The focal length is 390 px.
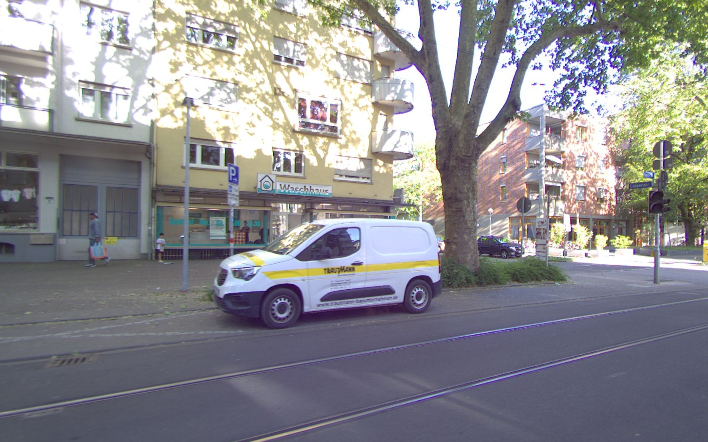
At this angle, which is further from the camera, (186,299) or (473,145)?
(473,145)

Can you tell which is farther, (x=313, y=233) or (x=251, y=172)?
(x=251, y=172)

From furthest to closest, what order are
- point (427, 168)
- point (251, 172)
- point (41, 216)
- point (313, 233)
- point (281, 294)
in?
point (427, 168) → point (251, 172) → point (41, 216) → point (313, 233) → point (281, 294)

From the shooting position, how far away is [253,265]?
246 inches

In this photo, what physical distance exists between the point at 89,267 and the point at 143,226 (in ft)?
12.3

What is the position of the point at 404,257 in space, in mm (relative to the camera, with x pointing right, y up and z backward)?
(963, -667, -7548)

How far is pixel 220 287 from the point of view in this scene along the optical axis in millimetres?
6316

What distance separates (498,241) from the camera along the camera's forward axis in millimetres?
29678

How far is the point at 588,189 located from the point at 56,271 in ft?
148

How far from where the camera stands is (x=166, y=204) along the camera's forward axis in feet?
57.0

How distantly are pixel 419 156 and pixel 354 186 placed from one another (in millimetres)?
26147

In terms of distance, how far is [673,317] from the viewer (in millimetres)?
7210

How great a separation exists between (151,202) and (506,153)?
35383 millimetres

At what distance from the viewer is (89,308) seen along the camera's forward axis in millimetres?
7518

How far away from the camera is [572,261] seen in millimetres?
21064

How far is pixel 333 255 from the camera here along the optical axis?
682 cm

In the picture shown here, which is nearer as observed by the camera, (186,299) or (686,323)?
(686,323)

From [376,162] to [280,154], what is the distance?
18.6 ft

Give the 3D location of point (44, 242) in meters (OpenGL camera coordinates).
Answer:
(-11.92, -0.81, -15.33)

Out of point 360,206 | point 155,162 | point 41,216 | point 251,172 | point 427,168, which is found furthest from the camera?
point 427,168

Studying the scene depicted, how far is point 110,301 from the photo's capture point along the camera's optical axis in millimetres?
8129

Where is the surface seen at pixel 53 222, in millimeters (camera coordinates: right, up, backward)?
(-11748, -46, -15584)

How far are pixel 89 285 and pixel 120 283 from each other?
0.74 m
